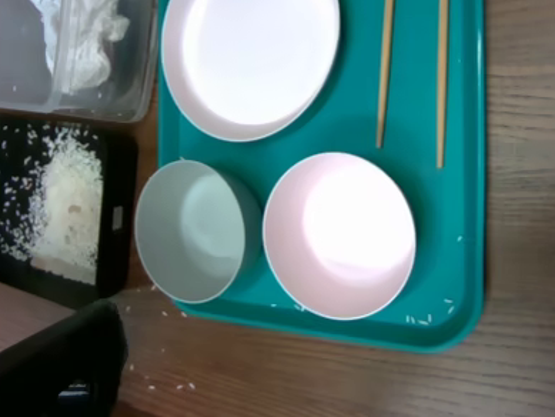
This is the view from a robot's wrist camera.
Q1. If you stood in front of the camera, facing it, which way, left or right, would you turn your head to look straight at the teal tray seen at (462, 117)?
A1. Left.

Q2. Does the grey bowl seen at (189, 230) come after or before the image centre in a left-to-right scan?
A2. Before.

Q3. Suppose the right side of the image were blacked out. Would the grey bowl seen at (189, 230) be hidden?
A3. No.

